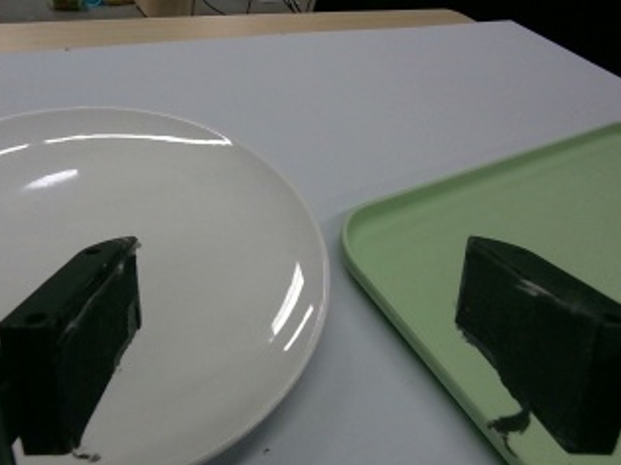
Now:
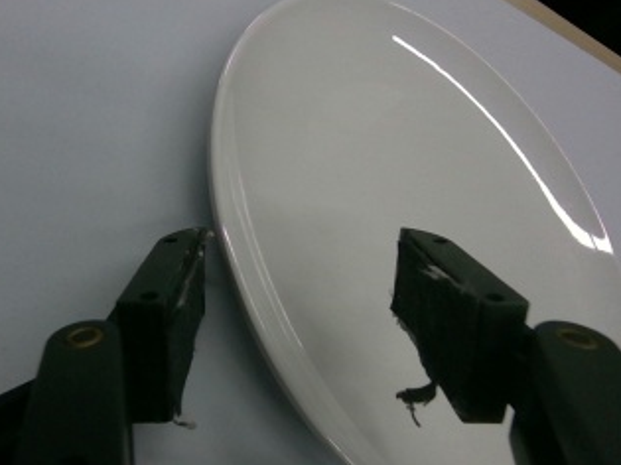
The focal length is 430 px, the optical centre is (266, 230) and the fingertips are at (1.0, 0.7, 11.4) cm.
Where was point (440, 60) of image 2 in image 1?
[106, 128]
